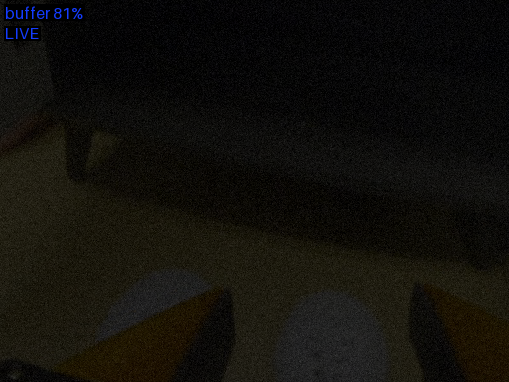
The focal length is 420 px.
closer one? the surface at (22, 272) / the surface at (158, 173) the surface at (22, 272)
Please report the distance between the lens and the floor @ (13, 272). 14.5 inches
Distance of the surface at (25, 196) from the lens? 17.7 inches
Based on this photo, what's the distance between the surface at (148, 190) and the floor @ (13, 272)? 7.6 inches
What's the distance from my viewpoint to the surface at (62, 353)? 12.3 inches
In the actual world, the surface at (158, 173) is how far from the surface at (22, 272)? 8.5 inches
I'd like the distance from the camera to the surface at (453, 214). 18.0 inches
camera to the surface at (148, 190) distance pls 18.6 inches
